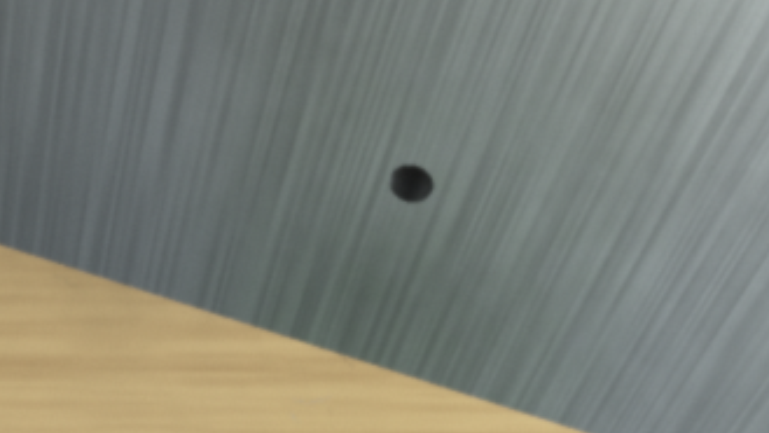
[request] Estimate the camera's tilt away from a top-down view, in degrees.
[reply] 35°
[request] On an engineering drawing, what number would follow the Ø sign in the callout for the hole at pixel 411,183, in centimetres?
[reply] 0.7 cm
